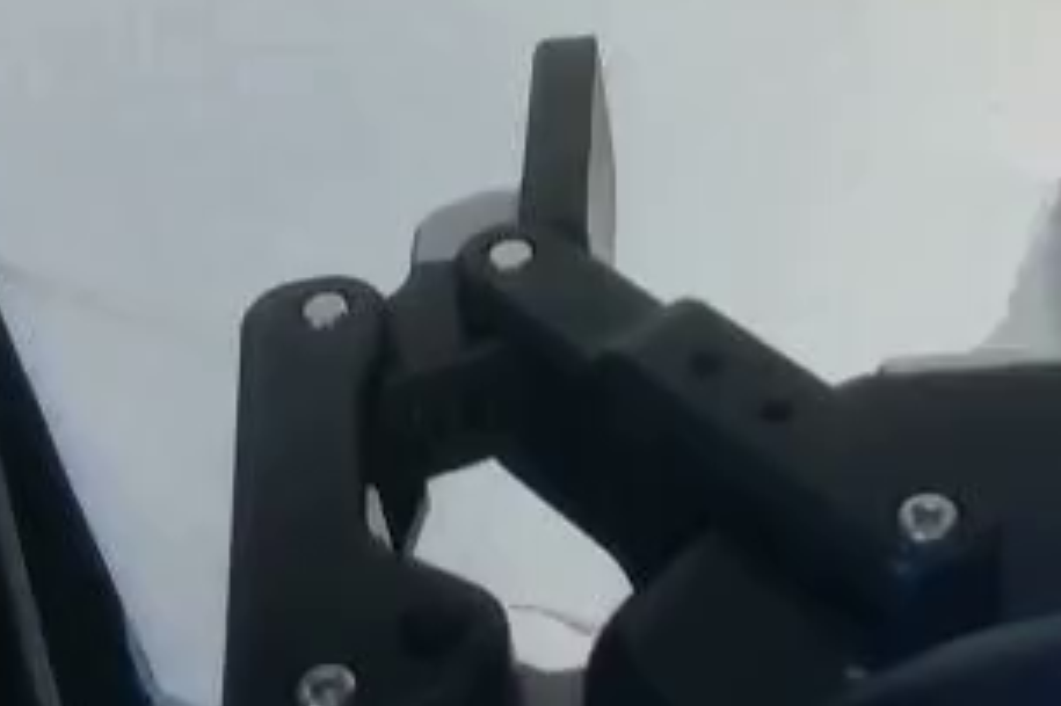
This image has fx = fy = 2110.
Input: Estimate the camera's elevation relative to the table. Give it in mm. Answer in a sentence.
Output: It's 512 millimeters up.
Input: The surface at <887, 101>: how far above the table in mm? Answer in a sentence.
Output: It's 0 millimeters up.
